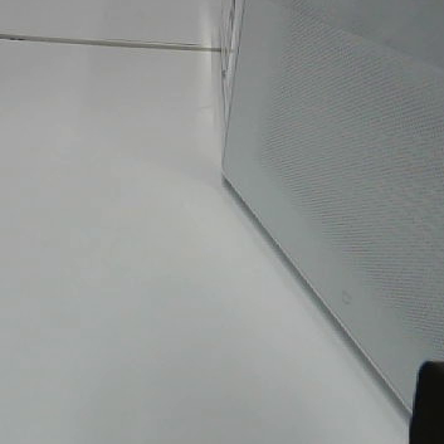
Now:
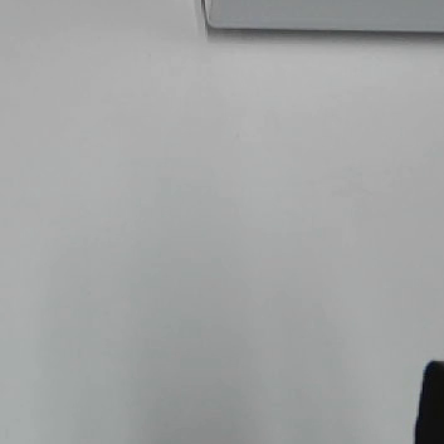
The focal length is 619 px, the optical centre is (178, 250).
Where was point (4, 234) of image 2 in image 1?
[51, 344]
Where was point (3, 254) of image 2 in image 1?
[49, 361]
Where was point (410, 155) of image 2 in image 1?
hidden
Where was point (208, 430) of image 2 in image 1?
out of view
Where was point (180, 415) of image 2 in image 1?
out of view
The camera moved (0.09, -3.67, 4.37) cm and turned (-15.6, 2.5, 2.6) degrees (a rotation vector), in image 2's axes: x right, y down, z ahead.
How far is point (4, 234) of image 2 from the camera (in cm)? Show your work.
Match in image 1: (51, 344)
Lens distortion: small
Corrected for the turn = (51, 344) rotated by (15.6, -2.5, -2.6) degrees = (24, 181)
Parallax in y = 181 - 234 = -53 px
Pixels from centre = 181 - 250 = -69 px
Depth = (focal length × move down - pixels from centre × move ahead) / parallax = (619 × (-3.67) - (-69) × 4.37) / (-53) = (-2271.73 - (-301.53)) / (-53) = -1970.2 / (-53) = 37.2 cm
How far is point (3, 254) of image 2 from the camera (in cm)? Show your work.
Match in image 1: (49, 361)
Lens distortion: small
Corrected for the turn = (49, 361) rotated by (15.6, -2.5, -2.6) degrees = (24, 198)
Parallax in y = 198 - 254 = -56 px
Pixels from centre = 198 - 250 = -52 px
Depth = (focal length × move down - pixels from centre × move ahead) / parallax = (619 × (-3.67) - (-52) × 4.37) / (-56) = (-2271.73 - (-227.24)) / (-56) = -2044.49 / (-56) = 36.5 cm
